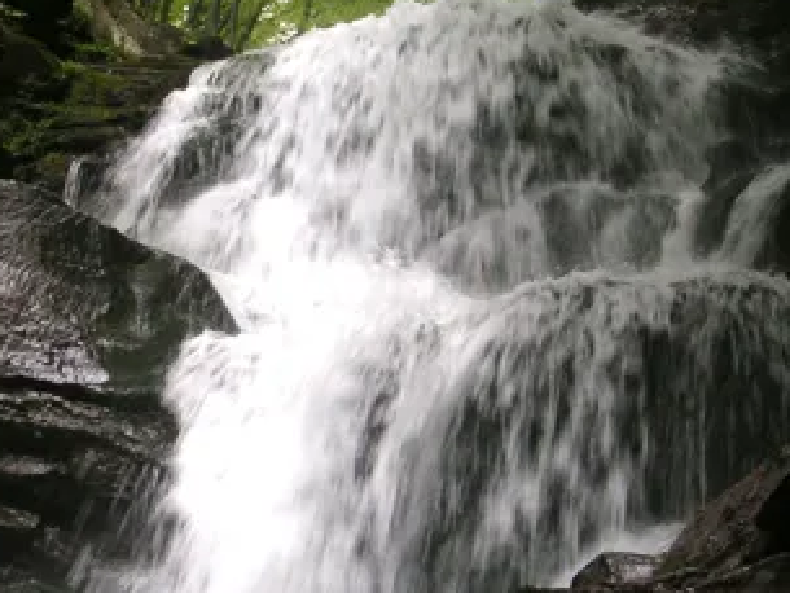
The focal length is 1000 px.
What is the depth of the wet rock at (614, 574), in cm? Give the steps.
Endpoints: (574, 575), (659, 563)
Actual size ≈ 35.0 cm
Size in pixels = √((659 - 574)² + (575 - 563)²) = 86 px
Distance = focal length × actual size / size in pixels = 1000 × 35.0 / 86 = 407.0 cm
